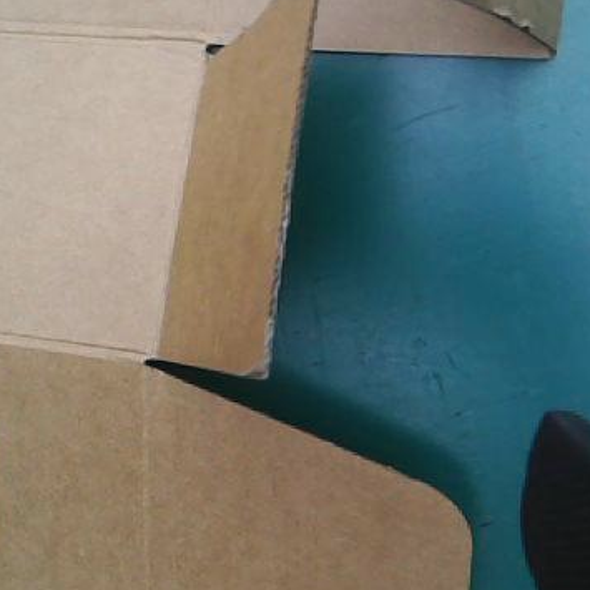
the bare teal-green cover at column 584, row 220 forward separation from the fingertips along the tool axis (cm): 12
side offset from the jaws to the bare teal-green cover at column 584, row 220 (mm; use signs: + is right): +93
